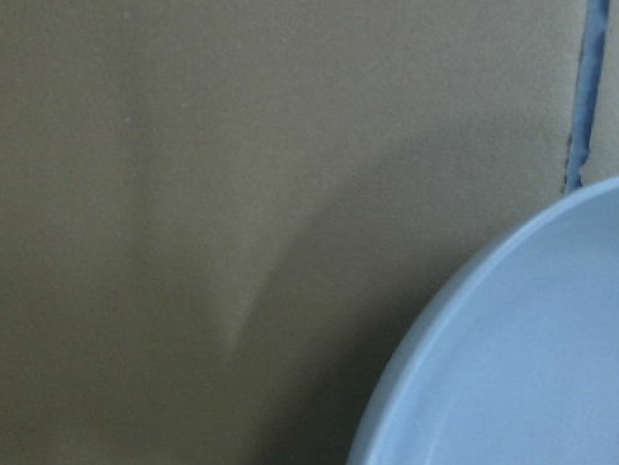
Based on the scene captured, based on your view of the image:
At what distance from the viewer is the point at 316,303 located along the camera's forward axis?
0.16 m

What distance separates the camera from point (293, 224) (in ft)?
0.51

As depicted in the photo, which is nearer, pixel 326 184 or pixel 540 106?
pixel 326 184

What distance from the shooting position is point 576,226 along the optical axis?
18.1 centimetres

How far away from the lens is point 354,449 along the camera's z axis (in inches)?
6.28

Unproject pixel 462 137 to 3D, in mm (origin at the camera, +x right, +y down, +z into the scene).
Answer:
(45, -28, 177)

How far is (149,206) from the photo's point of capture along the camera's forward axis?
0.460ft

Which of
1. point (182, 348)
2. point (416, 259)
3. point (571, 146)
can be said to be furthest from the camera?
point (571, 146)

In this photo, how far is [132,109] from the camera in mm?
137

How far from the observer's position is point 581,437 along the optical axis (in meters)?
0.20

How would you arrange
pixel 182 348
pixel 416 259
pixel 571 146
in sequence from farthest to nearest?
pixel 571 146 > pixel 416 259 > pixel 182 348

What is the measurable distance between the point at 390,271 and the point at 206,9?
84mm

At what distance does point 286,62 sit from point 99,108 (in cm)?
4.8

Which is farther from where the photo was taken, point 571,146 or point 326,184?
point 571,146

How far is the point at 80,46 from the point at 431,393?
0.425 feet

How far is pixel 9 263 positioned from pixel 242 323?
5.7 centimetres

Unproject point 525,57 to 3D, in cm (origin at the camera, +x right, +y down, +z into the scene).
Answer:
(6.6, -5.3, 18.4)

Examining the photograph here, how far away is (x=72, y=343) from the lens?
13.5 centimetres

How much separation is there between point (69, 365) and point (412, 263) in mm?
97

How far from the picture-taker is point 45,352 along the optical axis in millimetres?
133

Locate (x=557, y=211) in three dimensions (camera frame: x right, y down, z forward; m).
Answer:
(0.073, -0.006, 0.176)

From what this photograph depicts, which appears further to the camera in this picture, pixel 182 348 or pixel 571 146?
pixel 571 146

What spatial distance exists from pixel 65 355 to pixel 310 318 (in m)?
0.06
